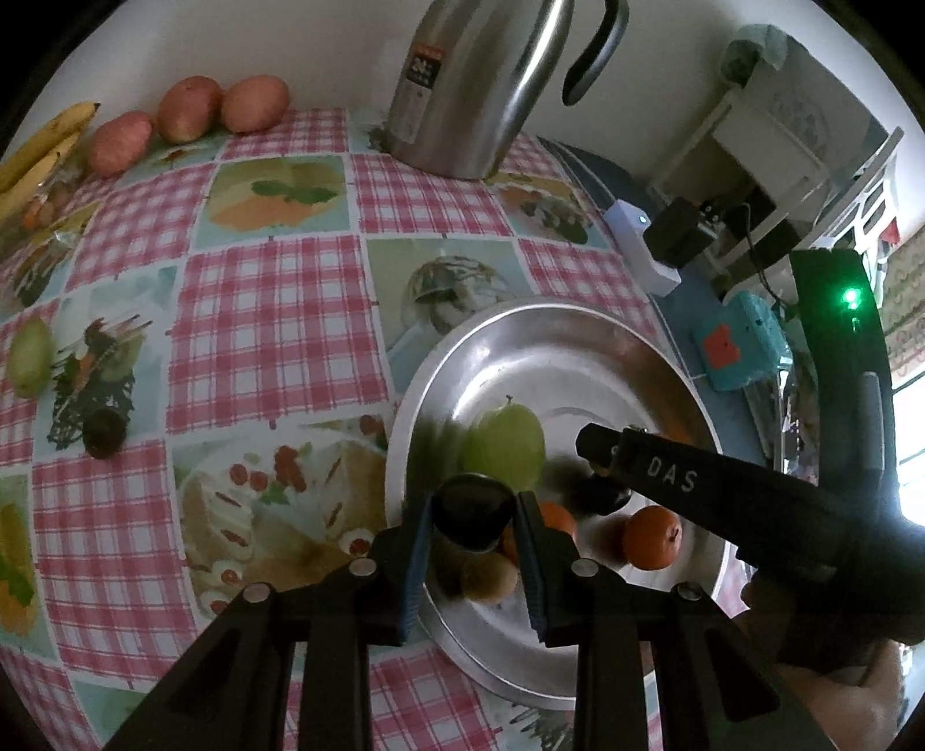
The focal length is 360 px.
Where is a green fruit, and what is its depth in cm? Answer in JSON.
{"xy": [506, 444], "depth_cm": 15.7}
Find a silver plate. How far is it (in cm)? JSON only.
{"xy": [566, 361], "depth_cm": 22.5}
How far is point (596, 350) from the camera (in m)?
0.229
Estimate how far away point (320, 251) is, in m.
0.200
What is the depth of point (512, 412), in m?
0.165
